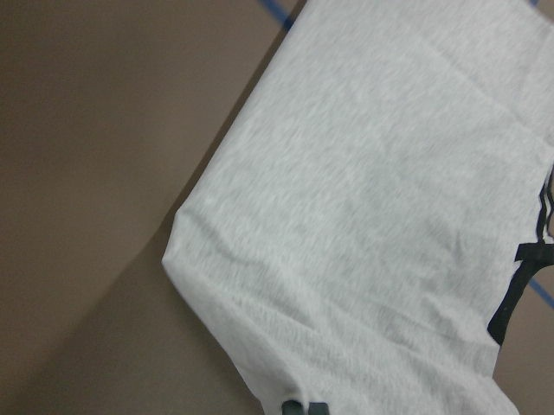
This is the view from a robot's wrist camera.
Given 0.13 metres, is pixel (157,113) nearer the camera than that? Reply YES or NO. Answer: NO
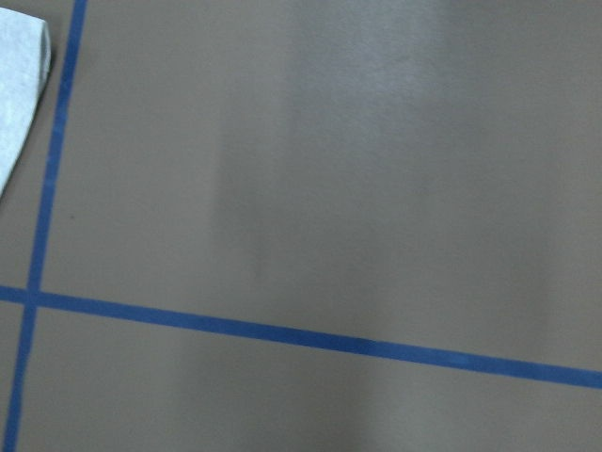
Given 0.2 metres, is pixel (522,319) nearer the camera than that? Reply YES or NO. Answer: NO
